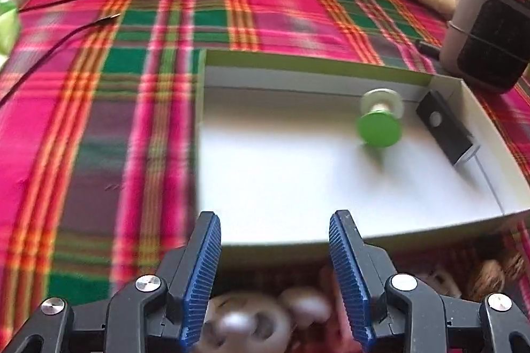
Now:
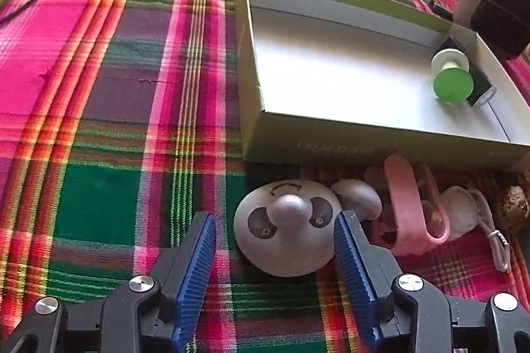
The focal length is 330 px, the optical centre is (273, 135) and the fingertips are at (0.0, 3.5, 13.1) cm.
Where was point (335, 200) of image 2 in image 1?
[281, 312]
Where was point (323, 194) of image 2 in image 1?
[269, 307]
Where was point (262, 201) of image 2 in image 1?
[212, 314]
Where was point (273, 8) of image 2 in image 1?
[238, 86]
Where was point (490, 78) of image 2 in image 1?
[473, 133]
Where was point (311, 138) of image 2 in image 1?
[256, 256]
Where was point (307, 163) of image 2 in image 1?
[262, 269]
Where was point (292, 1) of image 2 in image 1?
[256, 79]
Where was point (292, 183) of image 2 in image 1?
[238, 298]
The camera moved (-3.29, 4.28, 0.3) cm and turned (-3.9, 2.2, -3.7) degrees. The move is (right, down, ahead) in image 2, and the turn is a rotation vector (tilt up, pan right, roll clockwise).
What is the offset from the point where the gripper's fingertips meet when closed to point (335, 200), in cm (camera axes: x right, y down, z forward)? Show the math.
Same point in image 1: (281, 312)
Lens distortion: too large to triangulate
Estimated depth ~ 13.4 cm
Right of the camera = (x - centre x) * depth / focal length = (335 - 273) * 13.4 / 330 = 2.5 cm
Down from the camera = (y - centre y) * depth / focal length = (200 - 135) * 13.4 / 330 = 2.6 cm
From the fingertips = (right, down, depth) - fingertips = (2.5, 2.6, 13.4) - (0.0, 3.5, 13.1) = (2.5, -0.9, 0.3) cm
Is that point where the fingertips would close? maybe
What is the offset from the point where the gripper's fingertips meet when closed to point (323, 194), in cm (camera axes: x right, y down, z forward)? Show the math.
Same point in image 1: (269, 307)
Lens distortion: too large to triangulate
Estimated depth ~ 13.4 cm
Right of the camera = (x - centre x) * depth / focal length = (323 - 273) * 13.4 / 330 = 2.0 cm
Down from the camera = (y - centre y) * depth / focal length = (194 - 135) * 13.4 / 330 = 2.4 cm
From the fingertips = (right, down, depth) - fingertips = (2.0, 2.4, 13.4) - (0.0, 3.5, 13.1) = (2.0, -1.1, 0.3) cm
Is that point where the fingertips would close? maybe
